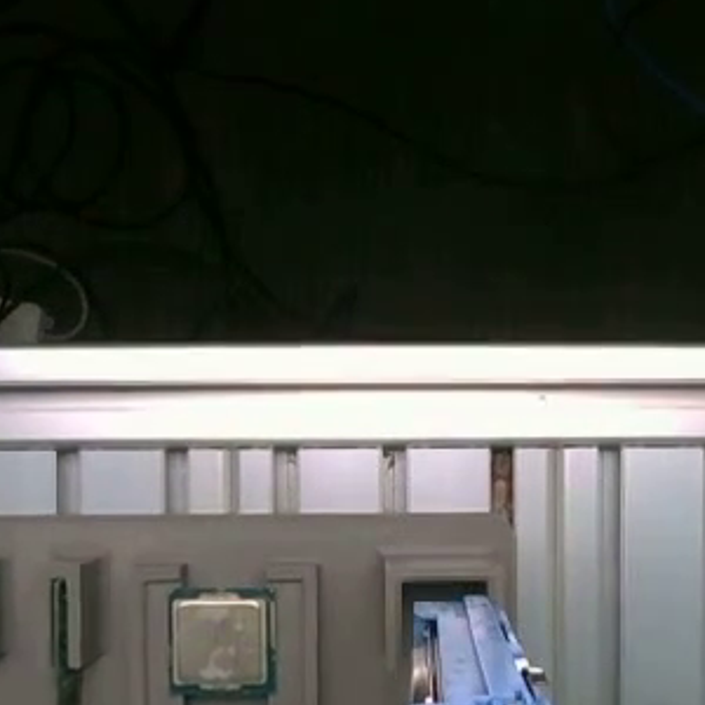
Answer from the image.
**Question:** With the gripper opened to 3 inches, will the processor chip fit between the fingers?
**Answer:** yep

